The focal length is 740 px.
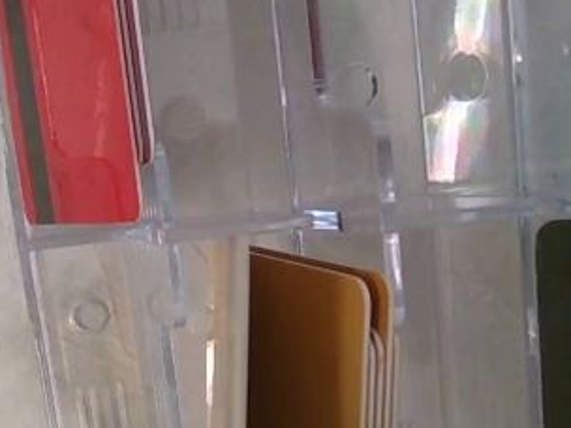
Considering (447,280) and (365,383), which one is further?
(447,280)

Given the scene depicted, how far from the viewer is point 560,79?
0.514 feet

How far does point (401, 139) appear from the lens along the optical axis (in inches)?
6.27

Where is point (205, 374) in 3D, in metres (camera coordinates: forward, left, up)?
(0.154, 0.017, -0.034)

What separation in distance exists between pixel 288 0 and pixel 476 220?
6.1 centimetres

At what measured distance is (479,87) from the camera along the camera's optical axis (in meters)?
0.16

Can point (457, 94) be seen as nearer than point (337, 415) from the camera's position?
No

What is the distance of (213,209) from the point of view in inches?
5.91

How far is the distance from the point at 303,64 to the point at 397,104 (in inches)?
0.84

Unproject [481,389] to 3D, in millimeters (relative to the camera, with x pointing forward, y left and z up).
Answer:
(168, -44, -40)

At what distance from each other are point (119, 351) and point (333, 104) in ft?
0.23

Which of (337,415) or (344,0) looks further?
(344,0)

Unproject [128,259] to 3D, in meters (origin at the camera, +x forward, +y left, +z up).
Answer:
(0.153, 0.033, -0.010)

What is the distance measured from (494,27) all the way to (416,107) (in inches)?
0.88

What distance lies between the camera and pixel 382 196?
0.16 m

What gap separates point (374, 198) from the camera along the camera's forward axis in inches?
6.26

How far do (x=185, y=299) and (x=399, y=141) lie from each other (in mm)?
56

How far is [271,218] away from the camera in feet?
0.50

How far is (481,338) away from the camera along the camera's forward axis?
167mm

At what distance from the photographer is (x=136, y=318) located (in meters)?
0.15

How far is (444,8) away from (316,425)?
0.10 m
